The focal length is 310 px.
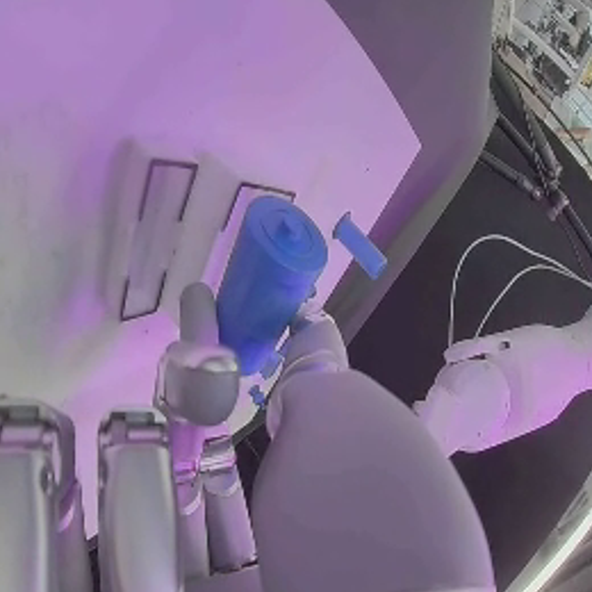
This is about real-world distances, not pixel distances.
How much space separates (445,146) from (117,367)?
0.415 metres

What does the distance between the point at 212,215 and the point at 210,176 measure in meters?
0.014

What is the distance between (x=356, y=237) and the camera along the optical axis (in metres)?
0.229

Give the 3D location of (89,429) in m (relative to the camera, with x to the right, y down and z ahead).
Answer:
(-0.121, 0.058, 0.145)

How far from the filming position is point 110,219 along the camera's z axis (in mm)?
96

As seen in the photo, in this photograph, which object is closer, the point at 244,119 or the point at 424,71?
the point at 244,119

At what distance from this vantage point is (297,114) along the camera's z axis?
0.143 metres

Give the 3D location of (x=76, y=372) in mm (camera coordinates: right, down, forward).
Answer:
(-101, 24, 116)

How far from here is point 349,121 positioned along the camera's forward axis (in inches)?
7.05

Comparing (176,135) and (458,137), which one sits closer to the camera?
(176,135)

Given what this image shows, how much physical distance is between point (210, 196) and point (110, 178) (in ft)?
0.119

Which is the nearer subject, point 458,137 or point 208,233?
point 208,233

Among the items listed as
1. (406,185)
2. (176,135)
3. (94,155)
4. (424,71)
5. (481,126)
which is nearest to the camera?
(94,155)

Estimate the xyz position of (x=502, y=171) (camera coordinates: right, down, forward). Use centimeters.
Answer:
(47.0, -24.9, 62.5)

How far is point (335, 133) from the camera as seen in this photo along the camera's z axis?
0.176m

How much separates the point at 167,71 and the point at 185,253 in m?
0.056

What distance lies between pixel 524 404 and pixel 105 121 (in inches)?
17.00

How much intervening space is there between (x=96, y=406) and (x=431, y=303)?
75.0 centimetres

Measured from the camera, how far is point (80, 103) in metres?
0.068

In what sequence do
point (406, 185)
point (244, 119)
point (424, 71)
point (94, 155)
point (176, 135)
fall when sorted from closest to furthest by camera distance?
point (94, 155) < point (176, 135) < point (244, 119) < point (424, 71) < point (406, 185)

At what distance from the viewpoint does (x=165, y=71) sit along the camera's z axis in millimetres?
84

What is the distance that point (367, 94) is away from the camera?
0.177 meters

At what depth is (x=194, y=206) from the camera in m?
0.109
